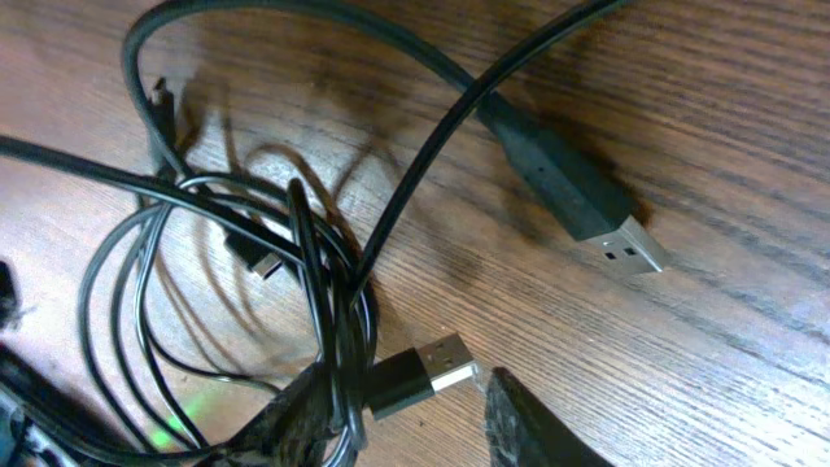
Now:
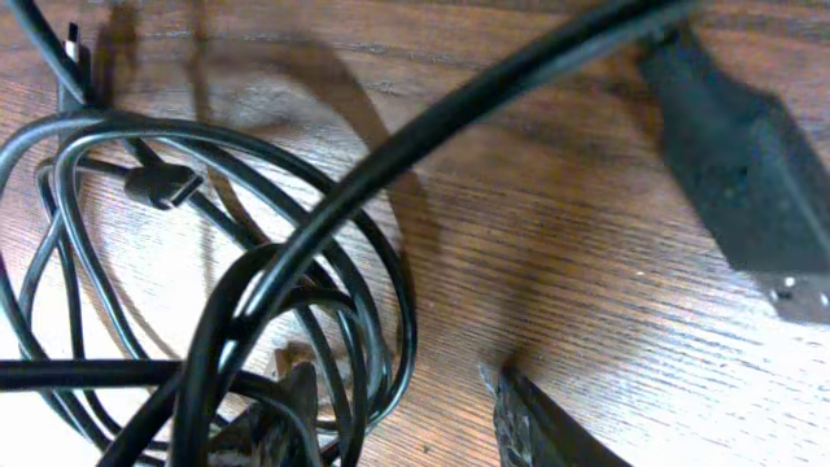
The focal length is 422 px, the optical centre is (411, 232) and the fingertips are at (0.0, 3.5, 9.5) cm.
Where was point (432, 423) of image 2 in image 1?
[428, 406]
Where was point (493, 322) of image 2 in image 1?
[485, 348]
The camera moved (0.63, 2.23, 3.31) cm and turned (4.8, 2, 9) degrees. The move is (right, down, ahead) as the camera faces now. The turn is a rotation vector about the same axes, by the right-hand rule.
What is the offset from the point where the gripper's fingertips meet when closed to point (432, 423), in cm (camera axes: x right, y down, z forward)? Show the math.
Same point in image 1: (428, 406)
Lens distortion: small
With the camera's turn undone = (428, 406) rotated by (-4.8, -2, -9) degrees = (445, 445)
Parallax in y = 445 - 423 = 22 px
Pixels from centre = 445 - 232 = 213 px
Depth = (focal length × move down - pixels from centre × move ahead) / parallax = (422 × 2.23 - 213 × 3.31) / 22 = (941.06 - 705.03) / 22 = 236.03 / 22 = 10.7 cm
Right of the camera = (x - centre x) × depth / focal length = (432 - 411) × 10.7 / 422 = 0.5 cm
Down from the camera = (y - centre y) × depth / focal length = (423 - 232) × 10.7 / 422 = 4.8 cm
From the fingertips = (right, down, depth) - fingertips = (0.5, 4.8, 10.7) - (0.0, 3.5, 9.5) = (0.5, 1.3, 1.2) cm
Between the fingers? maybe
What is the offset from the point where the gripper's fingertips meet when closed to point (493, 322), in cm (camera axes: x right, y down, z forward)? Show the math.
Same point in image 1: (485, 348)
Lens distortion: small
With the camera's turn undone = (485, 348) rotated by (-4.8, -2, -9) degrees = (492, 374)
Parallax in y = 374 - 322 = 52 px
Pixels from centre = 374 - 232 = 142 px
Depth = (focal length × move down - pixels from centre × move ahead) / parallax = (422 × 2.23 - 142 × 3.31) / 52 = (941.06 - 470.02) / 52 = 471.04 / 52 = 9.1 cm
Right of the camera = (x - centre x) × depth / focal length = (493 - 411) × 9.1 / 422 = 1.8 cm
Down from the camera = (y - centre y) × depth / focal length = (322 - 232) × 9.1 / 422 = 1.9 cm
From the fingertips = (right, down, depth) - fingertips = (1.8, 1.9, 9.1) - (0.0, 3.5, 9.5) = (1.8, -1.6, -0.4) cm
Between the fingers? maybe
